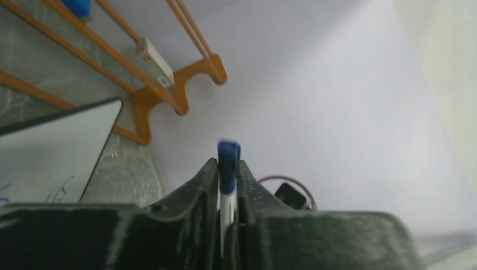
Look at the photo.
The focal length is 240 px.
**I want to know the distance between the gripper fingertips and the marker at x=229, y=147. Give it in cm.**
About 1.6 centimetres

